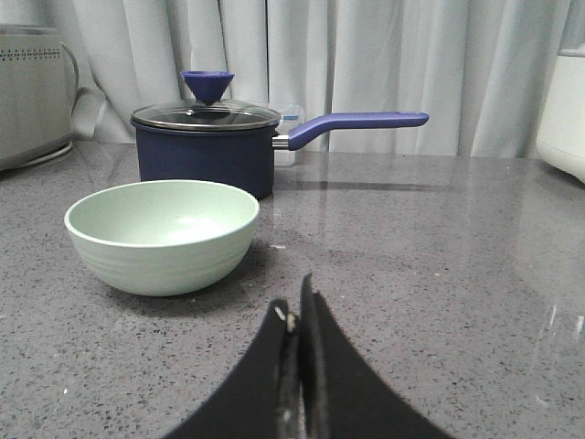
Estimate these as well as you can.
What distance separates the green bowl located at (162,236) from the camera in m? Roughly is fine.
0.39 m

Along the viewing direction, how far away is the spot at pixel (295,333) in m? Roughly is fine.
0.09 m

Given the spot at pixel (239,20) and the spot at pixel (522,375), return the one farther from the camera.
the spot at pixel (239,20)

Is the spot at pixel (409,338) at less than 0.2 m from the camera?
no

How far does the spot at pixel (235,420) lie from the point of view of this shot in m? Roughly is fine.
0.07 m

